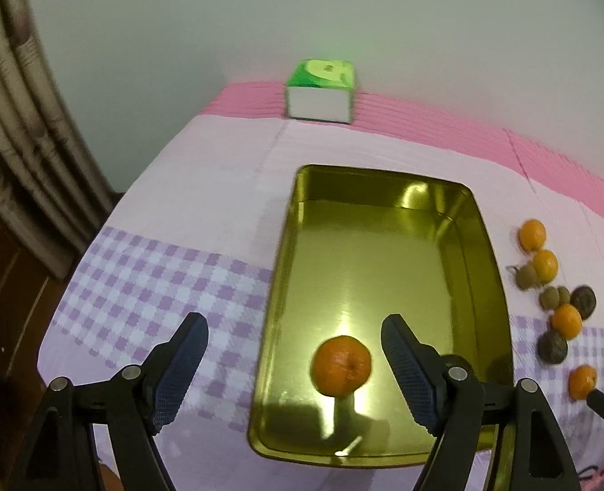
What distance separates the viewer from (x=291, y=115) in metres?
0.383

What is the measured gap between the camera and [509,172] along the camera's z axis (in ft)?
1.067

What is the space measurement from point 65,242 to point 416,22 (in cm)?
121.4

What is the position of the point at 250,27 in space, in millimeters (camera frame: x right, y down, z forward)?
(-90, -394, 375)

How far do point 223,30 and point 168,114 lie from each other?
28.1cm

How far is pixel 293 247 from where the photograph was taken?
248 millimetres

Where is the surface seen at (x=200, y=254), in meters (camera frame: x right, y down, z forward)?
(-0.096, 0.009, 0.248)

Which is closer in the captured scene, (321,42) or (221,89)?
(321,42)

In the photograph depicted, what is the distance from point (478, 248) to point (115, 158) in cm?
101.7

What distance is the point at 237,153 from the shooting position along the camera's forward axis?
1.103ft

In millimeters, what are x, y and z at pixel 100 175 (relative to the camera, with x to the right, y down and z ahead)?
(-782, -271, 836)

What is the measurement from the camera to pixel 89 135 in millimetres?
683

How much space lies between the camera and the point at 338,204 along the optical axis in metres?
0.279

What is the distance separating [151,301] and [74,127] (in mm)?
902

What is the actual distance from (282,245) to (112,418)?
158 mm

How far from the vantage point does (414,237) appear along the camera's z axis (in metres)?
0.256

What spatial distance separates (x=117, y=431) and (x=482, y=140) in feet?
1.726

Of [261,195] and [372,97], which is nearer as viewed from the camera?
[261,195]

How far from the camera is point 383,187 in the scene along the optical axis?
0.840ft

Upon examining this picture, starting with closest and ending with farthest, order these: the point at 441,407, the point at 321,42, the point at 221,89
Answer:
the point at 441,407 → the point at 321,42 → the point at 221,89

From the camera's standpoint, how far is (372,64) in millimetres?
395

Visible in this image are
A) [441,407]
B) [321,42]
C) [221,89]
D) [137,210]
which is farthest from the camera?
[221,89]

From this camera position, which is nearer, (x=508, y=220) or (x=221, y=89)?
(x=508, y=220)
